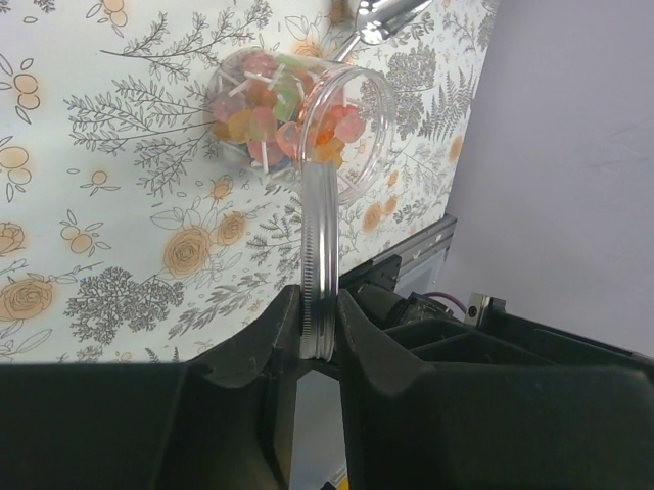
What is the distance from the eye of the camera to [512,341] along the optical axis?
20.7cm

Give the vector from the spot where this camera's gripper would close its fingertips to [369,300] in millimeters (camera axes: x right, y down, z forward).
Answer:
(65, 48, 360)

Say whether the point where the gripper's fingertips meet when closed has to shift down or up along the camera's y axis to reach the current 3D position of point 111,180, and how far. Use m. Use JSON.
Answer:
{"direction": "up", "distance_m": 0.059}

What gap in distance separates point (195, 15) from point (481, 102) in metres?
0.509

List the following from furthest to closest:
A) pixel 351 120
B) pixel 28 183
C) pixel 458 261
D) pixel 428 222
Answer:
pixel 458 261, pixel 428 222, pixel 351 120, pixel 28 183

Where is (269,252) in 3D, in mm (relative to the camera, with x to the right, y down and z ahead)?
(-47, 4, 378)

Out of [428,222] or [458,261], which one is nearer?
[428,222]

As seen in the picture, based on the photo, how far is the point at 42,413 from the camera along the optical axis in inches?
1.25

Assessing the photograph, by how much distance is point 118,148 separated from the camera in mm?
235

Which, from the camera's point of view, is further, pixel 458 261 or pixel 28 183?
pixel 458 261

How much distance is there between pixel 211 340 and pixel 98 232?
0.507ft

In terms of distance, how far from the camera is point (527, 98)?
22.81 inches

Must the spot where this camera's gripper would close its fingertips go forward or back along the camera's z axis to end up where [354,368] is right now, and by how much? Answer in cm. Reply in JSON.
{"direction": "back", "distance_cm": 6.9}

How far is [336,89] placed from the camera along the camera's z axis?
219mm

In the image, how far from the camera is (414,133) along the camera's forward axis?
1.629 feet

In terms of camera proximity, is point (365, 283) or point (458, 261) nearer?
point (365, 283)

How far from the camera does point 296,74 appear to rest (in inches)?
9.83

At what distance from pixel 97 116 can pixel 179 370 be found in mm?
230

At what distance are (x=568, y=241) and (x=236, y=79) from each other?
0.567 metres

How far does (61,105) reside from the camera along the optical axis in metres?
0.205

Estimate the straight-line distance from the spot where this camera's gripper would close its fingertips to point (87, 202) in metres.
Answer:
0.166

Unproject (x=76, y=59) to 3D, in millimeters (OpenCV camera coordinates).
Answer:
(-124, -96, 202)

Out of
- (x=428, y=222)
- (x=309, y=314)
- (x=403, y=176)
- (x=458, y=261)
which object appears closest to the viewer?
(x=309, y=314)

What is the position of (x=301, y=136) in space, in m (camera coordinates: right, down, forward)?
(-0.009, -0.063, 0.223)

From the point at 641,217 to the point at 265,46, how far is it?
55.1cm

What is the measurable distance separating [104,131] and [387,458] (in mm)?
237

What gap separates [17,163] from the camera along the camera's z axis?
0.201 meters
